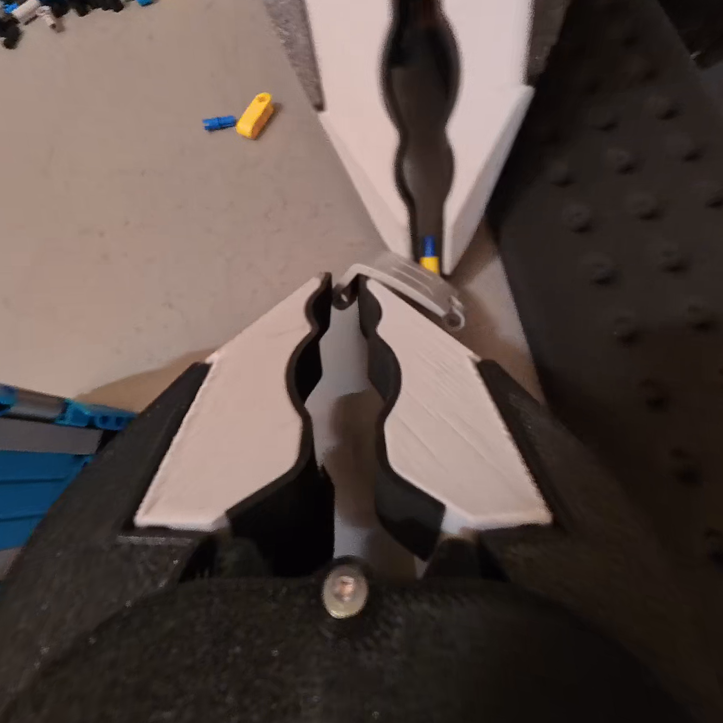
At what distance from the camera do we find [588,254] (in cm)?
14.9

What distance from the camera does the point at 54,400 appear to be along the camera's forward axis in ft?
0.385

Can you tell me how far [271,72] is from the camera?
0.685 feet

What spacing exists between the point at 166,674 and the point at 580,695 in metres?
0.043

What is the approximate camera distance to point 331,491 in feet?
0.508

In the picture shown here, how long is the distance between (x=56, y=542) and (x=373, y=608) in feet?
0.152

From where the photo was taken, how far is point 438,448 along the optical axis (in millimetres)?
77

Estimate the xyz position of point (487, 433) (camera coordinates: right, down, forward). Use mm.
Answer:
(23, 13, 80)

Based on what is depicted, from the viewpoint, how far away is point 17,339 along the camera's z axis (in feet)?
0.594

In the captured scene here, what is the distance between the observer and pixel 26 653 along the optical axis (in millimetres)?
52

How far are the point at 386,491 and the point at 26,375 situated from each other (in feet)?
0.585

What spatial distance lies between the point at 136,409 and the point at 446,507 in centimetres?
14.5

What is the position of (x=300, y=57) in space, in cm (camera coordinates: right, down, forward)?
(-1.9, -9.3, 11.8)

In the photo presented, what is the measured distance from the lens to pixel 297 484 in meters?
0.072

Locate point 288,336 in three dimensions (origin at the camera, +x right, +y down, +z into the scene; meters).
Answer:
(-0.018, -0.007, 0.102)

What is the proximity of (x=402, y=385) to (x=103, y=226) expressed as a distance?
182 mm

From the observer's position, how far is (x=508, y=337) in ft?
0.537

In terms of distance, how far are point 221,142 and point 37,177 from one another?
97 millimetres
